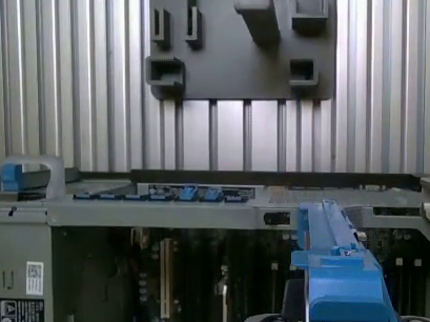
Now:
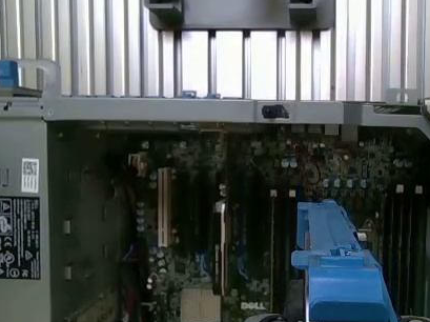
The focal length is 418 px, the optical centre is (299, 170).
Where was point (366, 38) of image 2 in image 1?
[366, 108]
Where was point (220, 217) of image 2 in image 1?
[222, 299]
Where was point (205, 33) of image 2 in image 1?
[206, 102]
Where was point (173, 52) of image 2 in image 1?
[175, 120]
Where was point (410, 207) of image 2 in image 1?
[409, 277]
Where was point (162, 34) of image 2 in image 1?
[163, 103]
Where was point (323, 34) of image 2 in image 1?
[323, 103]
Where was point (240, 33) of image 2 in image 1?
[240, 102]
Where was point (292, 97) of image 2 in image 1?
[293, 167]
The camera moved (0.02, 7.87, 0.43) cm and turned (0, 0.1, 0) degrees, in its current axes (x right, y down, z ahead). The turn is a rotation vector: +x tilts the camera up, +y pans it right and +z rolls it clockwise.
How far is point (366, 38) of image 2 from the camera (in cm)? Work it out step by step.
In image 1: (366, 108)
Lens distortion: small
Without the rotation = (366, 108) rotated by (0, -0.1, 0) degrees = (365, 108)
Shift in y = 108 - 38 = 70 px
Pixels from centre = 108 - 170 = -62 px
Depth = (focal length × move down - pixels from centre × move ahead) / shift = (418 × 7.87 - (-62) × 0.43) / 70 = (3289.66 - (-26.66)) / 70 = 3316.32 / 70 = 47.4 cm
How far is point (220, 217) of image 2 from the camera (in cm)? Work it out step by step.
In image 1: (222, 299)
Lens distortion: small
Without the rotation = (222, 299) rotated by (0, -0.1, 0) degrees = (221, 299)
Shift in y = 299 - 217 = 82 px
Pixels from centre = 299 - 170 = 129 px
Depth = (focal length × move down - pixels from centre × move ahead) / shift = (418 × 7.87 - 129 × 0.43) / 82 = (3289.66 - 55.47) / 82 = 3234.19 / 82 = 39.4 cm
